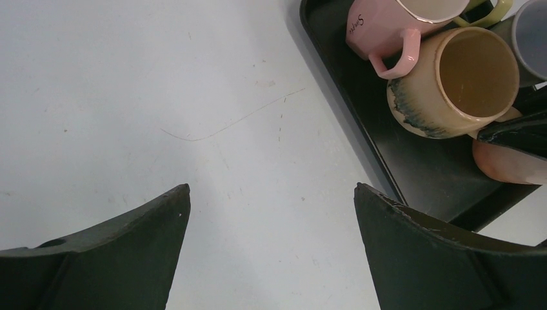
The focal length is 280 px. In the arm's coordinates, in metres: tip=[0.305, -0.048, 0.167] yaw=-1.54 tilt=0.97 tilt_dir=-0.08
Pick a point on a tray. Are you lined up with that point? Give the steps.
Tray: pixel (361, 90)
Going straight down, the gripper lands at: (252, 186)
Offset right in the picture: about 0.132 m
Offset up in the picture: about 0.115 m
Picture right, in the arm's axes = (cos(yaw), sin(yaw)) = (cos(-1.54), sin(-1.54)) = (0.031, -1.000)
Picture up, in the arm's axes = (-sin(yaw), cos(yaw)) = (1.000, 0.031)
Move = offset right * picture right + offset up * picture up = 0.132 * (0.031, -1.000) + 0.115 * (1.000, 0.031) = (0.119, -0.128) m
Goal = tip + move = (0.305, -0.048) + (0.119, -0.128) = (0.424, -0.176) m
Length of the move = sqrt(0.119^2 + (-0.128)^2) = 0.175 m
Lined up (within 0.02 m)? 0.175 >= 0.02, so no
